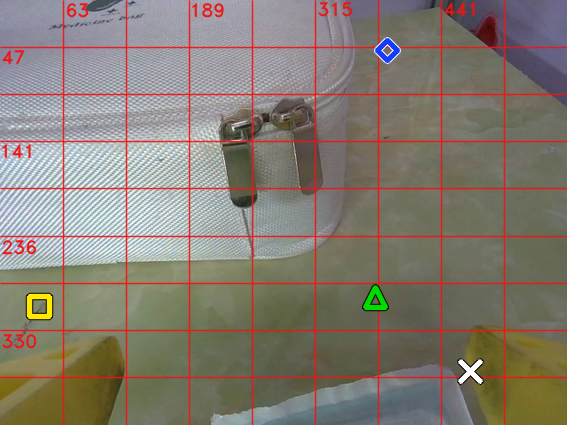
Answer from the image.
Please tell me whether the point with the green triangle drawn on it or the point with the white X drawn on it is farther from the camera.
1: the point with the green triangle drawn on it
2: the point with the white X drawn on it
1
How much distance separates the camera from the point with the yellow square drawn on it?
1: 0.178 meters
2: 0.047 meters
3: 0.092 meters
1
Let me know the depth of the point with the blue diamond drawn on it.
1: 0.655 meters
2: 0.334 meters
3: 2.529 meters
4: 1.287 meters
2
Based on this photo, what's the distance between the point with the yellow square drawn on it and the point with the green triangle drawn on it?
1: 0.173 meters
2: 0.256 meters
1
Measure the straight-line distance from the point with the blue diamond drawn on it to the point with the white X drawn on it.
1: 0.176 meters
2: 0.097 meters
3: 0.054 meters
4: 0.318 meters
4
